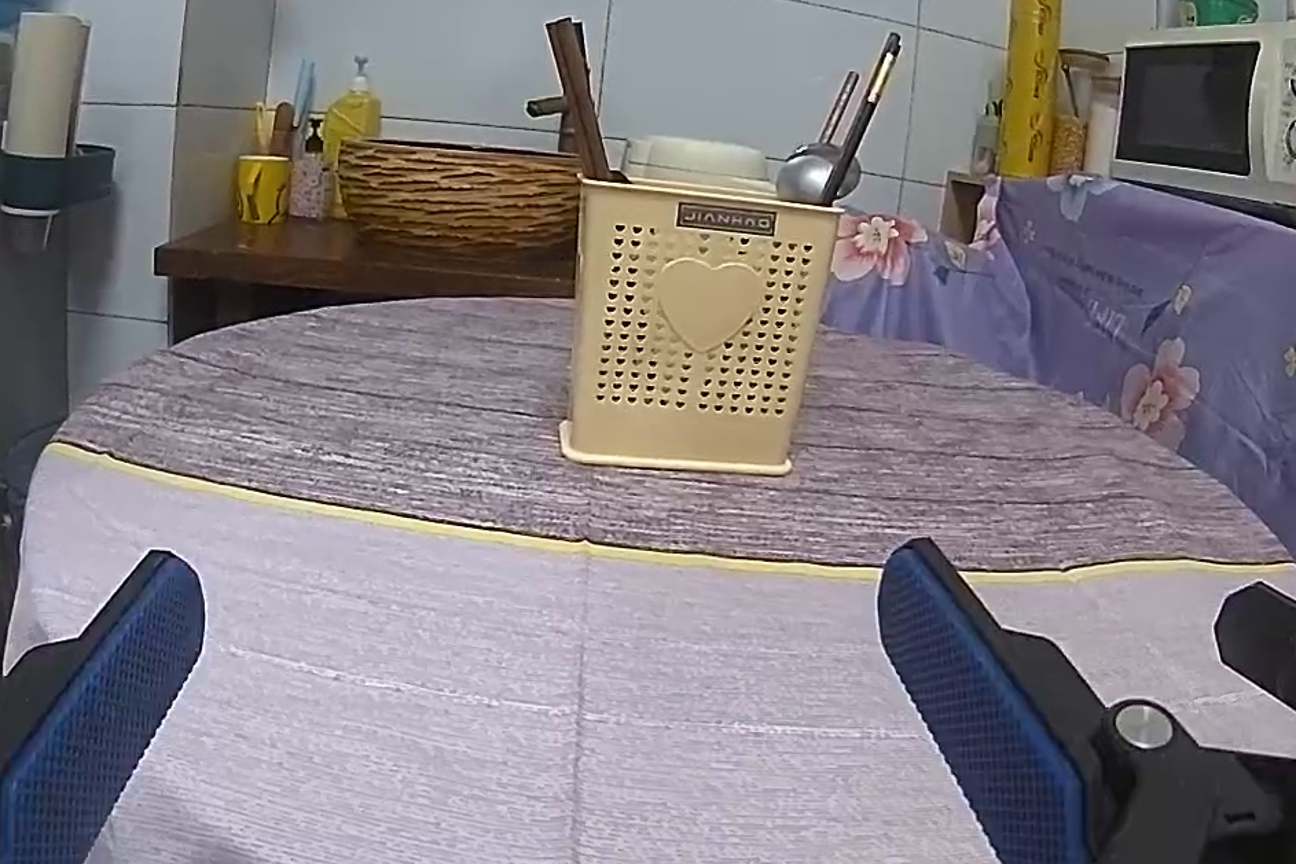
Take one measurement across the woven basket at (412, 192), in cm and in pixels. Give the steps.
Real size ≈ 12.3 cm
Opposite edges: (454, 245), (461, 148)
Size in pixels = √((461 - 454)² + (245 - 148)²) = 97 px
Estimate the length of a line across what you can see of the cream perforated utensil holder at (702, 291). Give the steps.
Real size ≈ 13.1 cm
Opposite edges: (576, 320), (813, 339)
Size in pixels = √((813 - 576)² + (339 - 320)²) = 238 px
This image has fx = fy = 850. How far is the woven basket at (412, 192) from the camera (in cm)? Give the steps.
Depth = focal length · real size / size in pixels = 850 · 12.3 / 97 = 107.8 cm
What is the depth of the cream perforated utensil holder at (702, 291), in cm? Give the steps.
Depth = focal length · real size / size in pixels = 850 · 13.1 / 238 = 46.8 cm
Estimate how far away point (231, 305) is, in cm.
103.8
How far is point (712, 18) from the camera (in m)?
1.416
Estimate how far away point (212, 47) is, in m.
1.118
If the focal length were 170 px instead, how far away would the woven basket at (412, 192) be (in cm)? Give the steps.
Depth = focal length · real size / size in pixels = 170 · 12.3 / 97 = 21.6 cm
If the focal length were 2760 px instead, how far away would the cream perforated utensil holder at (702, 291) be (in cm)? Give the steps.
Depth = focal length · real size / size in pixels = 2760 · 13.1 / 238 = 151.9 cm
